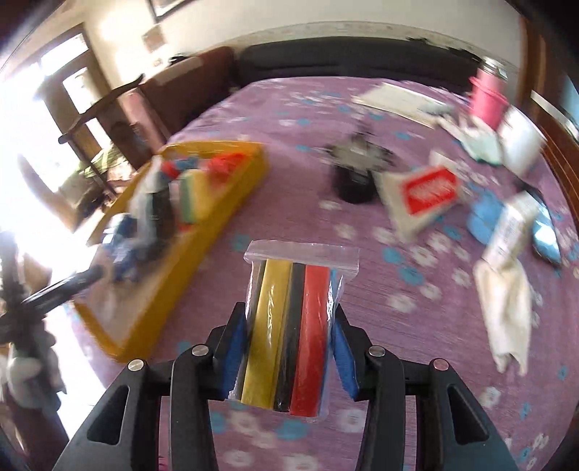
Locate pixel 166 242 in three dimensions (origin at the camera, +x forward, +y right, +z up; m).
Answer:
(0.231, -0.138, 0.009)

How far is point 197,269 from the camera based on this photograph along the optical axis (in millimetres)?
235

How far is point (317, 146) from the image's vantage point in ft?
1.030

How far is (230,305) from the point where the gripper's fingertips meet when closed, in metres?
0.095

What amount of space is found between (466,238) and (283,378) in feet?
0.781

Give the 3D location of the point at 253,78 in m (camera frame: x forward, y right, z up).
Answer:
(1.274, -0.240, 1.273)

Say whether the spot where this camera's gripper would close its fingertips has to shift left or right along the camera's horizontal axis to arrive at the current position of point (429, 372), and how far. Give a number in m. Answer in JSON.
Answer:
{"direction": "right", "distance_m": 0.052}

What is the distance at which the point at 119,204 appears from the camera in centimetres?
30.6

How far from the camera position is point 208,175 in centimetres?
28.3

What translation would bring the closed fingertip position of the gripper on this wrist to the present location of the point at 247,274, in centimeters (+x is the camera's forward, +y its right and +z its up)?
(9.1, -3.9, 1.2)

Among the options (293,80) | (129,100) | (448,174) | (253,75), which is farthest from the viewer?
(253,75)

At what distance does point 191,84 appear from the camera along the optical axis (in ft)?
3.633

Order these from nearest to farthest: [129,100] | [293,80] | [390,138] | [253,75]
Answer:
[390,138] < [293,80] < [129,100] < [253,75]

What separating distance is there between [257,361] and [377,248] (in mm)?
163

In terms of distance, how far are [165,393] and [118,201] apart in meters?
0.374

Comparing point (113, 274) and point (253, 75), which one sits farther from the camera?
point (253, 75)

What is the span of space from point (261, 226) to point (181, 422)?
222 millimetres

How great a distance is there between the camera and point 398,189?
0.199 metres

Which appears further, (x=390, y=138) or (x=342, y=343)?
(x=390, y=138)

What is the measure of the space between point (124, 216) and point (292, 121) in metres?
0.334

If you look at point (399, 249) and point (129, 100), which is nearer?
point (399, 249)

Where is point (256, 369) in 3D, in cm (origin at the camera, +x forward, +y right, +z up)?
(9.2, -1.4, -5.5)

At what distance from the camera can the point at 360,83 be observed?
0.470 m

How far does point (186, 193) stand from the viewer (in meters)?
0.265

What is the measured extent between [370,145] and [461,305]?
192 mm

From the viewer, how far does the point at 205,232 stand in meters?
0.225

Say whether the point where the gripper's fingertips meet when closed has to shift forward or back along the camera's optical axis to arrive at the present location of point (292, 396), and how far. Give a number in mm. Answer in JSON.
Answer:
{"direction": "back", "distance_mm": 44}
